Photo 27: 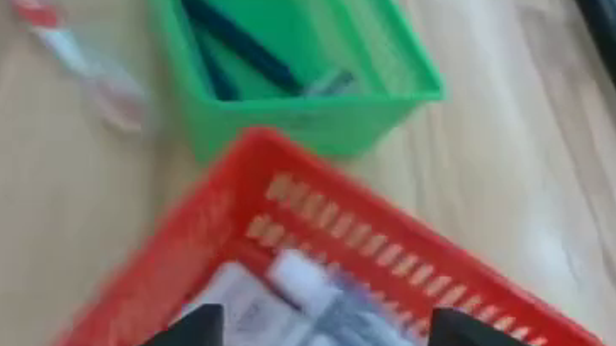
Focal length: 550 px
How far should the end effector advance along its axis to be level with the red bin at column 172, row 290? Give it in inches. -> Around 2.9 inches
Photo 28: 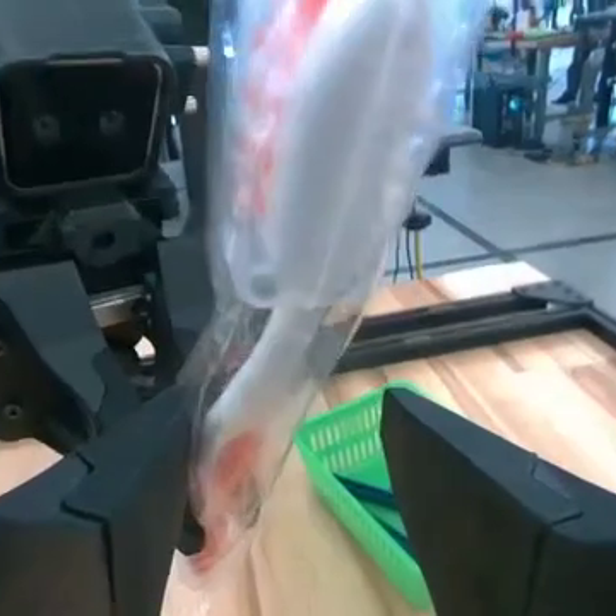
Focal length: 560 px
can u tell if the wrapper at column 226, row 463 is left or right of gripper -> Left
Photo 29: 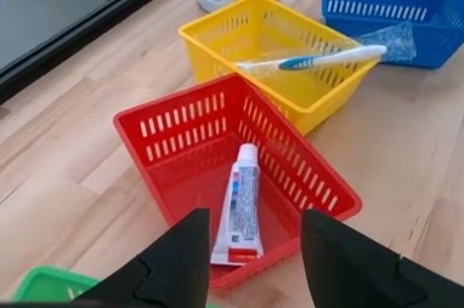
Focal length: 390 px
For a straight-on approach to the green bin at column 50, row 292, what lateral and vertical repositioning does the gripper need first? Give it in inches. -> Left: 4.0 inches, down: 3.3 inches
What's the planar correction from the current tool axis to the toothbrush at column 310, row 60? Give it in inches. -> Right: 2.7 inches, up: 0.8 inches
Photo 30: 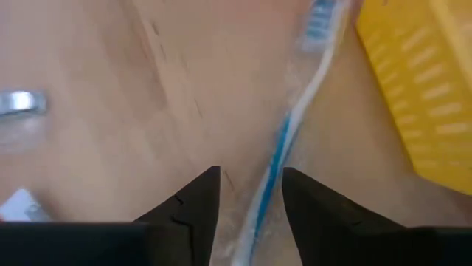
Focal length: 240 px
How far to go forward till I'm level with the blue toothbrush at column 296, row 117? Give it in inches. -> Around 1.0 inches
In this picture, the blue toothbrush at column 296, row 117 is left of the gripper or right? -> Right
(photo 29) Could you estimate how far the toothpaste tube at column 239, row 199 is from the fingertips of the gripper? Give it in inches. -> Around 7.0 inches
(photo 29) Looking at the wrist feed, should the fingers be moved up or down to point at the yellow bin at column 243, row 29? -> Up
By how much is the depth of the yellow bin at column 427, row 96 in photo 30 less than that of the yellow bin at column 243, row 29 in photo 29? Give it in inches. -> 12.6 inches
